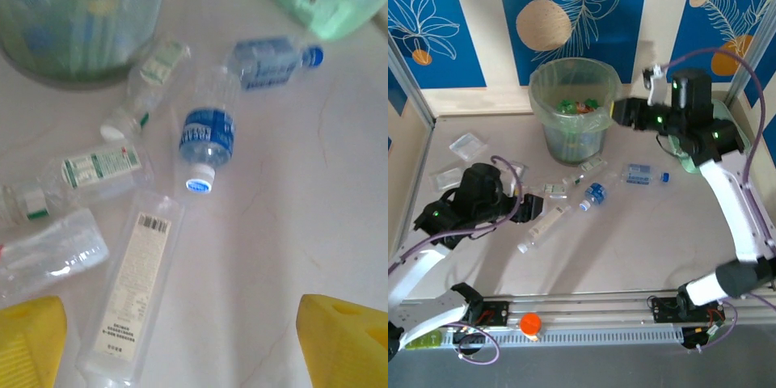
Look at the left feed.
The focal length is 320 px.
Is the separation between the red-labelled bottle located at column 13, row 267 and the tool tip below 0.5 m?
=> yep
